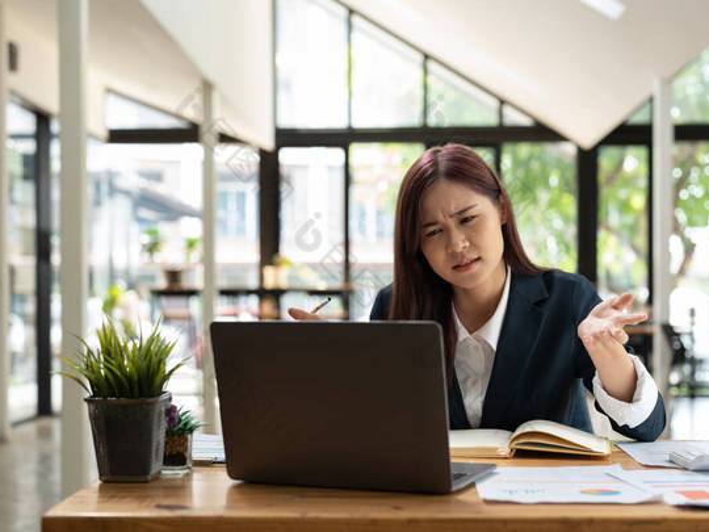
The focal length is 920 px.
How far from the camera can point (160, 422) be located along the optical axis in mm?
1418

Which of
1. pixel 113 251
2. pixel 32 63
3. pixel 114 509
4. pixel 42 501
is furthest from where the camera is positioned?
pixel 113 251

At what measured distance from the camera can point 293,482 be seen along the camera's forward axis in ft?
4.46

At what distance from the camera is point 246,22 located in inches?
354

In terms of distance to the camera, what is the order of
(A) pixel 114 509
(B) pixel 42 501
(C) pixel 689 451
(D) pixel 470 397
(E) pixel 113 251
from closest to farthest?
(A) pixel 114 509 < (C) pixel 689 451 < (D) pixel 470 397 < (B) pixel 42 501 < (E) pixel 113 251

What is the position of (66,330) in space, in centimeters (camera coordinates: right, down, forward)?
(-127, 28, 406)

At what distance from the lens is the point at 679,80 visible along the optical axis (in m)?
9.79

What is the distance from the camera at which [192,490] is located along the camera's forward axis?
1.36 metres

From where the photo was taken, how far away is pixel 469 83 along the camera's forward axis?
10.5 metres

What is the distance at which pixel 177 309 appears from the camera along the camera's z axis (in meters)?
9.70

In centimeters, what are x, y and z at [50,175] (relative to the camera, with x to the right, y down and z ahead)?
(-267, -80, 809)

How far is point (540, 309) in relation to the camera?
188 centimetres

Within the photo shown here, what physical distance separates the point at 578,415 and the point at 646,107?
8.93 meters

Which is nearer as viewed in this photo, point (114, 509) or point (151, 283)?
point (114, 509)

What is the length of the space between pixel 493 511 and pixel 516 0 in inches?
241

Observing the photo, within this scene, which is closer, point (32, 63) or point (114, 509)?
point (114, 509)

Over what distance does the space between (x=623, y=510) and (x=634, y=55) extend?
5819 millimetres

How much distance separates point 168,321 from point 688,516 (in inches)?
349

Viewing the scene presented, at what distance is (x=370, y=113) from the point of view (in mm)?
10462

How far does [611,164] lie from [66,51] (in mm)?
7280

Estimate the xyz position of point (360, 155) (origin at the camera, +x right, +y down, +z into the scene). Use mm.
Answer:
(67, -1245, 10399)

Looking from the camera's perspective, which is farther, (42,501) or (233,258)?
(233,258)

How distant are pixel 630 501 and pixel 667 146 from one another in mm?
6355
